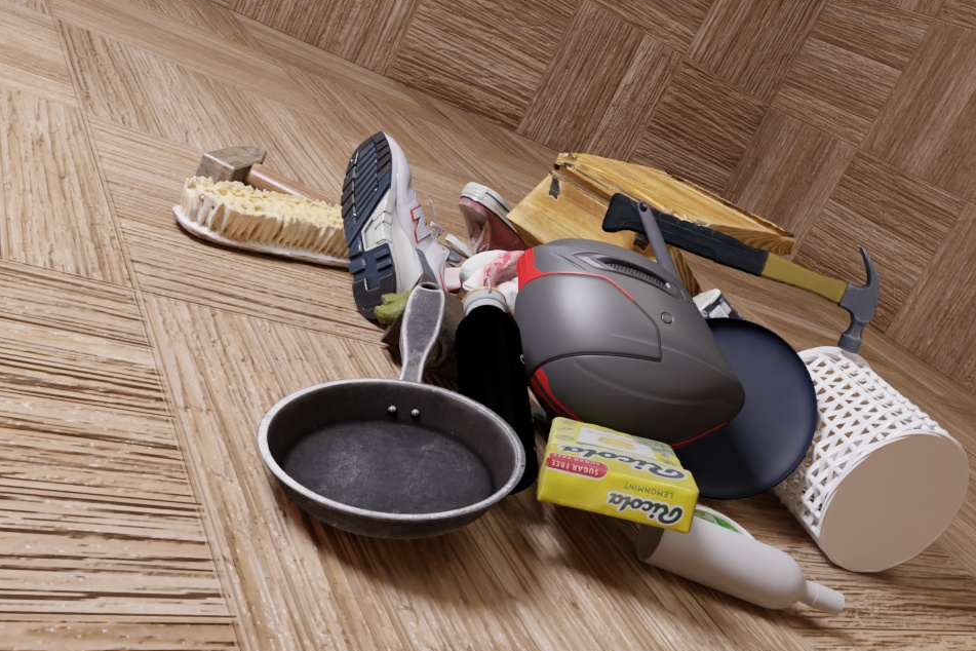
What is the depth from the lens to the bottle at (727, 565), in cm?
82.7
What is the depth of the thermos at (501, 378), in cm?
84.2
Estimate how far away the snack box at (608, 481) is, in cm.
79.5
